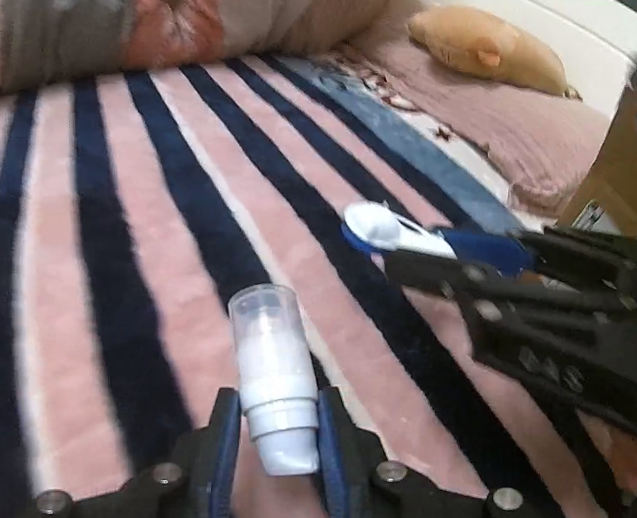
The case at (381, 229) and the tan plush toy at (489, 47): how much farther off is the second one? 23.1 cm.
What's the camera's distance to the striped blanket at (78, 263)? 18.3 cm.
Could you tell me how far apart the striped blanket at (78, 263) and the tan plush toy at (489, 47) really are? 51.6 cm.
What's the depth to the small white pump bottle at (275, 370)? 12.0 cm.
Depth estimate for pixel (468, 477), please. 15.0 cm.
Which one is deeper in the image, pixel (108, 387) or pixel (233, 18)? Pixel (233, 18).
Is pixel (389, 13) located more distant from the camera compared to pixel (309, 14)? Yes.
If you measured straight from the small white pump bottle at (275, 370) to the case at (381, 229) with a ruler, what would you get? 9.9 cm.
